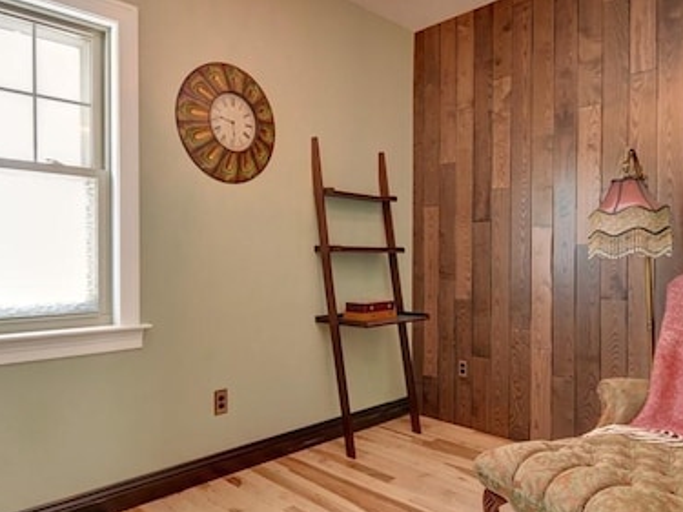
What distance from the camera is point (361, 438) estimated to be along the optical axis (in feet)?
10.1

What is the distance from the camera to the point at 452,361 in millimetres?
3360

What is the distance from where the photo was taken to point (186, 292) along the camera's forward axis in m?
2.38

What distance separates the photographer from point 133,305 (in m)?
2.18

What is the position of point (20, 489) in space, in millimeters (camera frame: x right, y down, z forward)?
(-1217, 884, 1852)

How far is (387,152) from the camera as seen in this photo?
3.44 m

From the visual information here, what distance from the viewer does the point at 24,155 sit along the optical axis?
197cm

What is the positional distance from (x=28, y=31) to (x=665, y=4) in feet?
9.49

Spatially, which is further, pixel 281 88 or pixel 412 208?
pixel 412 208

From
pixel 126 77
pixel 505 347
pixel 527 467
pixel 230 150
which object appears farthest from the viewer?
pixel 505 347

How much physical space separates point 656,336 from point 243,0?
8.68ft

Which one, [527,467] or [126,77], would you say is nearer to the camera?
[527,467]

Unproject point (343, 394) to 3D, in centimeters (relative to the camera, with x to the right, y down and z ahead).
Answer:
(0, 77, 282)

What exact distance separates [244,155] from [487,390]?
2.01 meters

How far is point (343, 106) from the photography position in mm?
3140

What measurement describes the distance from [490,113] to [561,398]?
1.70m

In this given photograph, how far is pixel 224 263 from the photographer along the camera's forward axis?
2.53 m

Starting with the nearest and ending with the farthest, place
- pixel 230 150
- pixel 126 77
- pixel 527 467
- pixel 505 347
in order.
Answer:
pixel 527 467
pixel 126 77
pixel 230 150
pixel 505 347

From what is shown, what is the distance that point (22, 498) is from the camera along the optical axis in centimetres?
186

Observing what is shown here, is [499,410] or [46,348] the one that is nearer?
[46,348]

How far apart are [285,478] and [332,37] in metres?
2.47

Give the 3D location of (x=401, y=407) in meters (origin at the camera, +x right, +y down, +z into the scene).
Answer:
(0.39, 1.02, 3.46)

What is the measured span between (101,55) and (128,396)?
1477 millimetres
